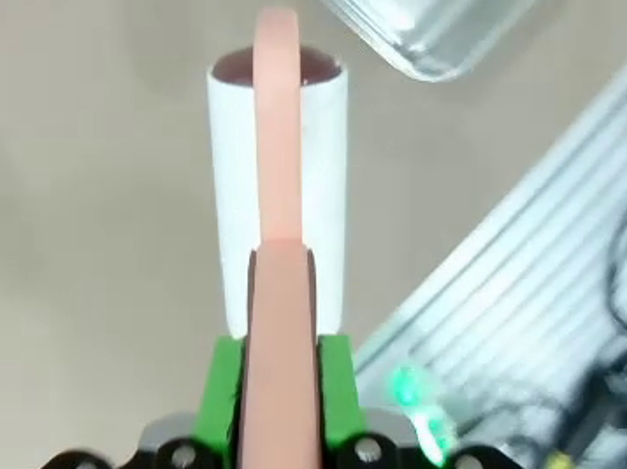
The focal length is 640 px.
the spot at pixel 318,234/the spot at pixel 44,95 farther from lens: The spot at pixel 44,95
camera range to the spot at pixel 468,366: 69.5 cm
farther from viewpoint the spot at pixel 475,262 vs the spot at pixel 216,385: The spot at pixel 475,262
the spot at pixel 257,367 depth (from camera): 13.0 cm
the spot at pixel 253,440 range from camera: 11.3 cm
